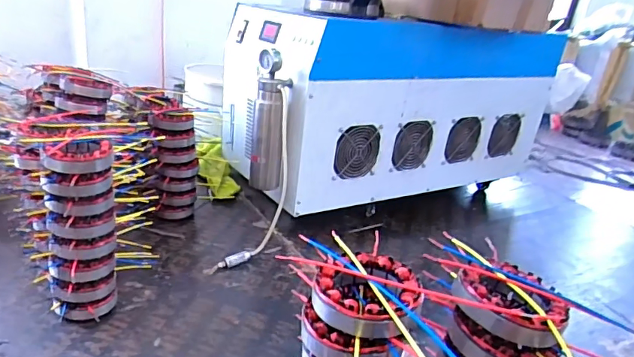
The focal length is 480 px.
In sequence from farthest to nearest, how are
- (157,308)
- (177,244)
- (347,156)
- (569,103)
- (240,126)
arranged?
(569,103) > (240,126) > (347,156) > (177,244) > (157,308)

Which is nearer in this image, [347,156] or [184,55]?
[347,156]

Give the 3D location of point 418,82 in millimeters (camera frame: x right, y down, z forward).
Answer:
(202, -193, 995)

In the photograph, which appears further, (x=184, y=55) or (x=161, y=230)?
(x=184, y=55)

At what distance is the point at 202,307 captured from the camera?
2.314 feet

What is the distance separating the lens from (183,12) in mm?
1660

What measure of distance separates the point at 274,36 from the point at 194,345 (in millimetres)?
617

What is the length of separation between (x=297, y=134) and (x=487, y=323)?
0.59m

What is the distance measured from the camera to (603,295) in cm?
93.0

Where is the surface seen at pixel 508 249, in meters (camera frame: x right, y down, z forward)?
(0.395, 0.150, 1.018)

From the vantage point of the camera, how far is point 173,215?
978 mm

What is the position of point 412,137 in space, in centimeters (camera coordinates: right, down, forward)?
(20.3, -8.8, 105.6)

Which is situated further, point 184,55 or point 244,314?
point 184,55

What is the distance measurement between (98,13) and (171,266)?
0.97 m

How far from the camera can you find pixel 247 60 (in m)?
1.06

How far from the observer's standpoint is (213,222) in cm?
101.0

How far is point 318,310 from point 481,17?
0.75 m

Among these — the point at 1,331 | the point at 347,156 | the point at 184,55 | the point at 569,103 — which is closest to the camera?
the point at 1,331

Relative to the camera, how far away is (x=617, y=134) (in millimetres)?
2567

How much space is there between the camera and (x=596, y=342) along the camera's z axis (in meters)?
0.77

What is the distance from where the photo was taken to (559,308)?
1.289 ft

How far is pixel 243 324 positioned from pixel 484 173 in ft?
2.60

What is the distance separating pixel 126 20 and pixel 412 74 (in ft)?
3.04
